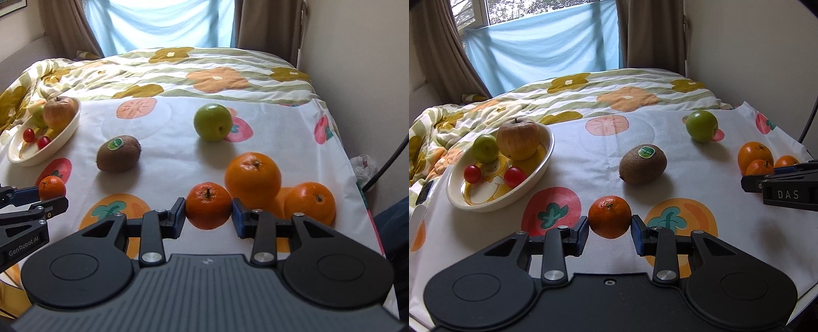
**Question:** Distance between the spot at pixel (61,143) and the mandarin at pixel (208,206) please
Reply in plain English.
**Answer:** The straight-line distance between the spot at pixel (61,143) and the mandarin at pixel (208,206) is 29 centimeters.

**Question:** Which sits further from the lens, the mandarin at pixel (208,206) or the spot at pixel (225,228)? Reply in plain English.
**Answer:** Measured from the camera, the farther of the spot at pixel (225,228) and the mandarin at pixel (208,206) is the spot at pixel (225,228).

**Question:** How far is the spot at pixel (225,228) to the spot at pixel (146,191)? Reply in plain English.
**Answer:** In the real scene, the spot at pixel (225,228) and the spot at pixel (146,191) are separated by 10 centimeters, point to point.

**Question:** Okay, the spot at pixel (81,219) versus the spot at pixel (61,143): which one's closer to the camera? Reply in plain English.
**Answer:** Between the spot at pixel (81,219) and the spot at pixel (61,143), the one that comes first in depth is the spot at pixel (81,219).

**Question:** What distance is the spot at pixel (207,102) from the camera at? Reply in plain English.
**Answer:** In this image, the depth of the spot at pixel (207,102) is roughly 35 centimeters.

